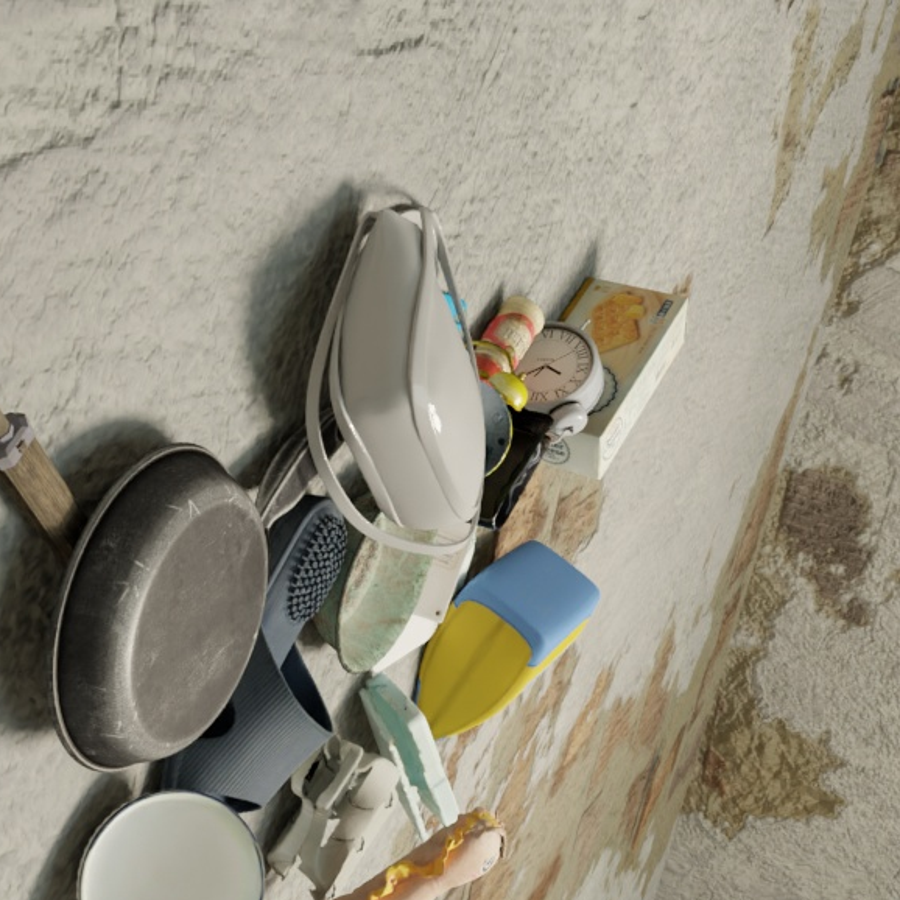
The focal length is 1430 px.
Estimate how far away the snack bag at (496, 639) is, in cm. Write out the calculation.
Edge pixels: (422, 715), (573, 565)
Real span parallel to the image plane ≈ 20.5 cm
Apparent span = √((573 - 422)² + (715 - 565)²) = 213 px
Depth = focal length · real span / apparent span = 1430 · 20.5 / 213 = 137.6 cm
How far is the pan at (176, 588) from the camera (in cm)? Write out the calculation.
Edge pixels: (199, 445), (118, 770)
Real span parallel to the image plane ≈ 20.0 cm
Apparent span = √((199 - 118)² + (770 - 445)²) = 335 px
Depth = focal length · real span / apparent span = 1430 · 20.0 / 335 = 85.4 cm
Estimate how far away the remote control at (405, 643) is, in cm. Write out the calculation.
Edge pixels: (369, 671), (442, 617)
Real span parallel to the image plane ≈ 7.9 cm
Apparent span = √((442 - 369)² + (671 - 617)²) = 91 px
Depth = focal length · real span / apparent span = 1430 · 7.9 / 91 = 124.1 cm
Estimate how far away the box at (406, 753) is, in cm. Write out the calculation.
Edge pixels: (377, 673), (440, 827)
Real span parallel to the image plane ≈ 14.9 cm
Apparent span = √((440 - 377)² + (827 - 673)²) = 166 px
Depth = focal length · real span / apparent span = 1430 · 14.9 / 166 = 128.4 cm
